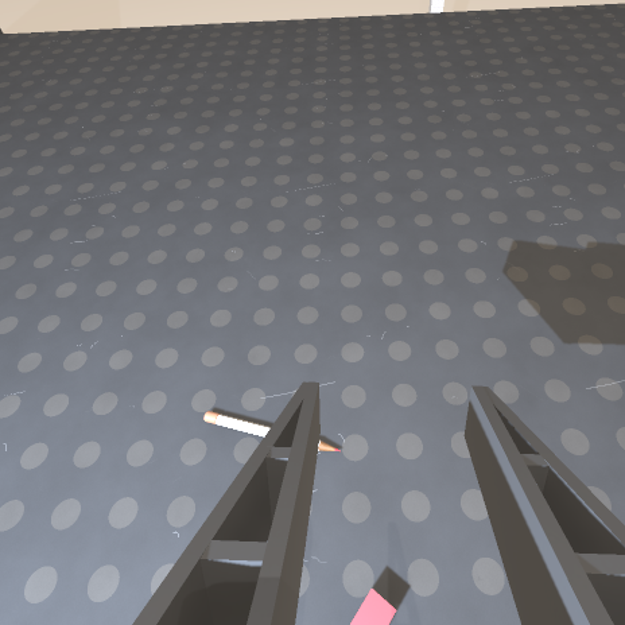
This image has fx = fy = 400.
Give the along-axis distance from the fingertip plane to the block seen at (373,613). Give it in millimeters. ~55 millimeters
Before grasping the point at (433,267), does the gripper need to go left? nope
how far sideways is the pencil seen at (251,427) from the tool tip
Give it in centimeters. 9.5 centimeters left
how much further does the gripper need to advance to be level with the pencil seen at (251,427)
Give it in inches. ~6.3 inches
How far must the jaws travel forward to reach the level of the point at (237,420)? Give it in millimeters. ~164 millimeters
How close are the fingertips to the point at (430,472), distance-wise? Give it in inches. ~8.5 inches
